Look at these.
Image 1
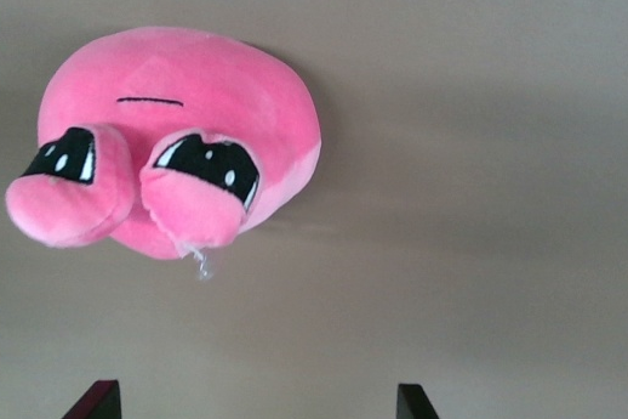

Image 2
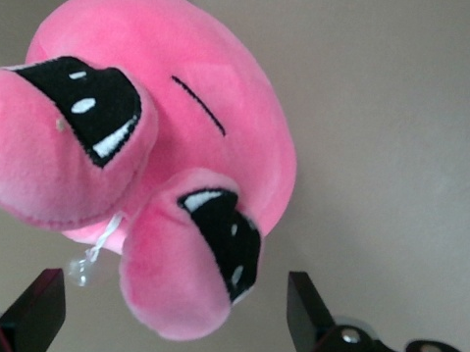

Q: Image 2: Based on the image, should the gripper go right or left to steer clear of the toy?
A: right
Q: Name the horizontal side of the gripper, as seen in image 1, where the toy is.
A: left
